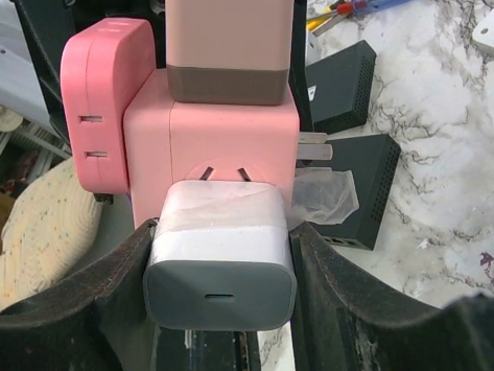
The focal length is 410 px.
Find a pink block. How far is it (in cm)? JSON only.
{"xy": [109, 61], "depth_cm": 12.5}
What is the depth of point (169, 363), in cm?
45.4
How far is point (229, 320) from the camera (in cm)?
12.2
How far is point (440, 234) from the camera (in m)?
0.305
